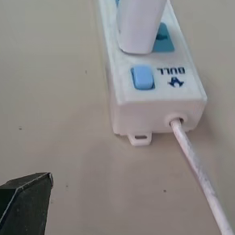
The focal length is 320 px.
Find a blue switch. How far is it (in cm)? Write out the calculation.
Pixel: (143, 80)
Endpoints: (132, 77), (153, 77)
Apparent span = 153 - 132 = 21 px
True span ~ 1.2 cm
Distance = focal length * true span / apparent span = 320 * 1.2 / 21 = 18.3 cm
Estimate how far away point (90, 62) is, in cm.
25.9
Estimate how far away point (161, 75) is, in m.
0.198
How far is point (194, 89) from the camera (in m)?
0.195
